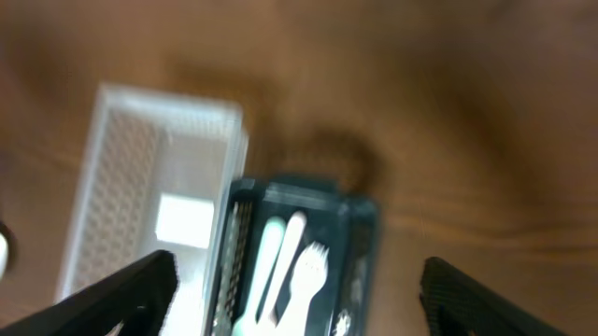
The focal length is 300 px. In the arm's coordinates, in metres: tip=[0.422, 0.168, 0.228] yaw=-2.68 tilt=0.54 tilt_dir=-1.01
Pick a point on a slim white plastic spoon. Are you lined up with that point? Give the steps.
Slim white plastic spoon: pixel (260, 279)
Going straight down, the gripper lands at: (309, 222)
Gap right in the picture ≈ -0.052 m
Gap up in the picture ≈ -0.059 m
Picture right, in the arm's axes = (cos(yaw), sin(yaw)) = (cos(-2.68), sin(-2.68)) = (-0.895, -0.445)
Picture up, in the arm's axes = (-sin(yaw), cos(yaw)) = (0.445, -0.895)
Move = gap right · picture right + gap up · picture up = -0.052 · (-0.895, -0.445) + (-0.059) · (0.445, -0.895) = (0.020, 0.076) m
New position = tip + move = (0.422, 0.168) + (0.020, 0.076) = (0.442, 0.244) m
Distance to move = √(0.020² + 0.076²) = 0.079 m
Lined up (within 0.02 m)? 0.079 ≥ 0.02, so no
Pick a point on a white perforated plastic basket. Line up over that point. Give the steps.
White perforated plastic basket: pixel (164, 155)
Going straight down, the gripper lands at: (309, 222)
Gap right in the picture ≈ -0.162 m
Gap up in the picture ≈ 0.073 m
Picture right, in the arm's axes = (cos(yaw), sin(yaw)) = (cos(-2.68), sin(-2.68)) = (-0.895, -0.445)
Picture up, in the arm's axes = (-sin(yaw), cos(yaw)) = (0.445, -0.895)
Move = gap right · picture right + gap up · picture up = -0.162 · (-0.895, -0.445) + 0.073 · (0.445, -0.895) = (0.177, 0.007) m
New position = tip + move = (0.422, 0.168) + (0.177, 0.007) = (0.599, 0.175) m
Distance to move = √(0.177² + 0.007²) = 0.177 m
Lined up before moving (within 0.02 m)? 0.177 ≥ 0.02, so no
